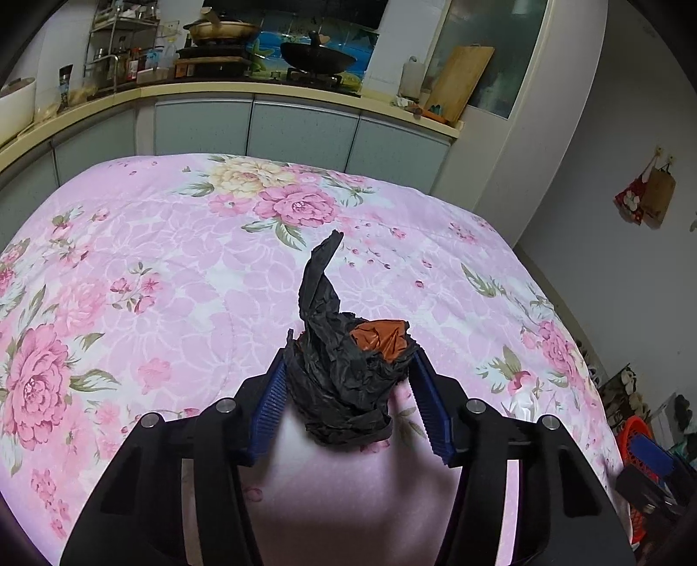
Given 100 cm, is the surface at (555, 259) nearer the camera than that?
no
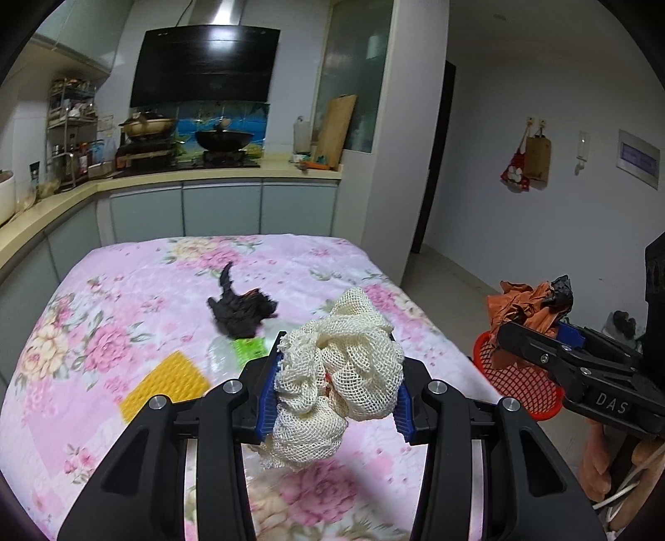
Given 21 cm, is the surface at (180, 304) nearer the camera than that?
no
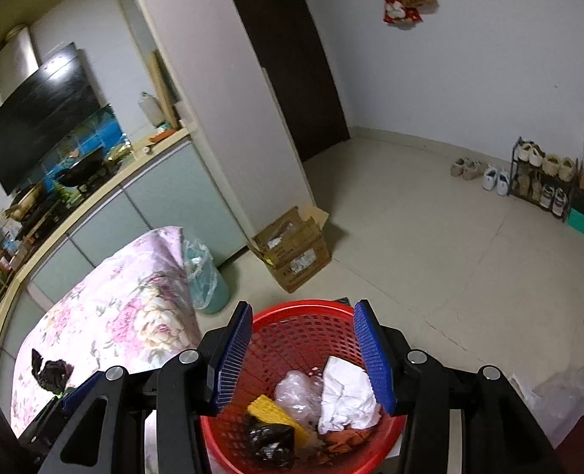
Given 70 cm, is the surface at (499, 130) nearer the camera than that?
no
